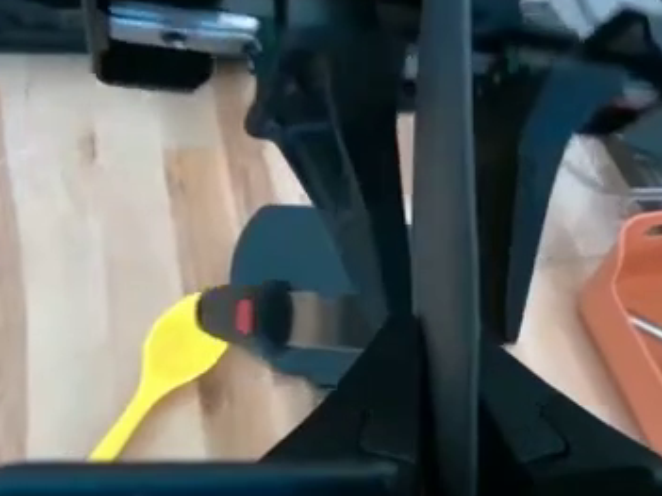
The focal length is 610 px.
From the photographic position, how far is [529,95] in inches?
6.62

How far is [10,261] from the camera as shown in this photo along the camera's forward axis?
0.38 metres

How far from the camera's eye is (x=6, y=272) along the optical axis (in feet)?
1.23

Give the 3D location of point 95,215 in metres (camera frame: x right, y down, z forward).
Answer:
(-0.152, -0.021, 0.409)

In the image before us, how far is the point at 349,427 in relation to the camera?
0.214 ft

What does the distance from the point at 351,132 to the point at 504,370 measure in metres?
0.09

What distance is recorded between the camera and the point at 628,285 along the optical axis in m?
0.47

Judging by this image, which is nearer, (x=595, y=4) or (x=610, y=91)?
(x=610, y=91)

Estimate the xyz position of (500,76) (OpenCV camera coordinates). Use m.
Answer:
(0.051, -0.051, 0.181)

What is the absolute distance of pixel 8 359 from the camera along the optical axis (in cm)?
34.8

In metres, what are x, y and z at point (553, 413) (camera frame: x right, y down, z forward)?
(0.025, 0.018, 0.067)

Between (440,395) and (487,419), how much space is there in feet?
0.05

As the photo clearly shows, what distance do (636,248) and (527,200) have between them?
323 mm

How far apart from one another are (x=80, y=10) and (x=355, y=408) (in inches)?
19.60

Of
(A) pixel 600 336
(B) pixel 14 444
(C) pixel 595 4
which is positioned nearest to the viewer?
(B) pixel 14 444

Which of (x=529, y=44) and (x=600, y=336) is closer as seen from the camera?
(x=529, y=44)

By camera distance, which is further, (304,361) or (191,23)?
(304,361)

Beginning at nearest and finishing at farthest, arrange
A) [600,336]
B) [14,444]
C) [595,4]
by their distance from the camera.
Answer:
[14,444]
[600,336]
[595,4]

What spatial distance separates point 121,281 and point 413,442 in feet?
1.16

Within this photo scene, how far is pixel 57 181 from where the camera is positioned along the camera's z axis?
0.42 meters

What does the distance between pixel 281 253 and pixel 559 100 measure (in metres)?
0.24

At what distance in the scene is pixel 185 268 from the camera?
40.1cm

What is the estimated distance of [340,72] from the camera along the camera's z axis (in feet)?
0.50
